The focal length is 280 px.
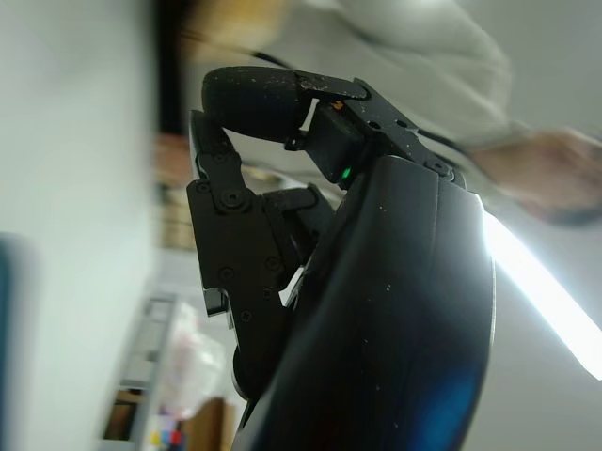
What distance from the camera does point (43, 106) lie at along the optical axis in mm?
142

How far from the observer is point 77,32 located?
6.05 inches

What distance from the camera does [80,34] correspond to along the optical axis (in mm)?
157

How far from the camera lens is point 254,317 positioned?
6.9 cm

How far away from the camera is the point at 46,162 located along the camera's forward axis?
155 mm

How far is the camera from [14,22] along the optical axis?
0.113 metres

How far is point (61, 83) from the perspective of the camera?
0.496ft

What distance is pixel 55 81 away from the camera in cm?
14.6

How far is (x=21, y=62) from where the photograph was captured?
0.121 meters
